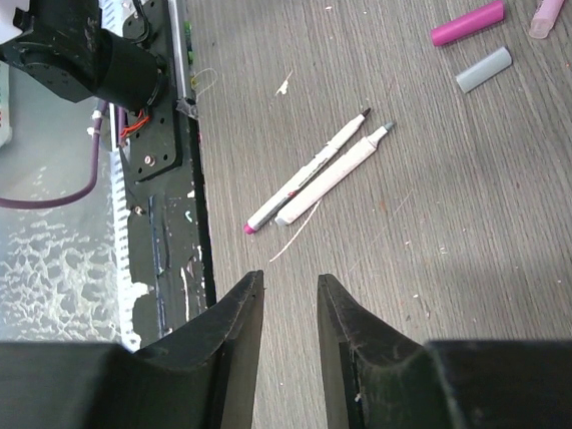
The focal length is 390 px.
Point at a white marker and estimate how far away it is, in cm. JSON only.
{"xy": [366, 146], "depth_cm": 27.0}
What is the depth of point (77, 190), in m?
0.48
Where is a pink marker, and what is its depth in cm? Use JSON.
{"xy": [488, 14], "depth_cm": 23.0}
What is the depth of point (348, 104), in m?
0.29
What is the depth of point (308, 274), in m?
0.29
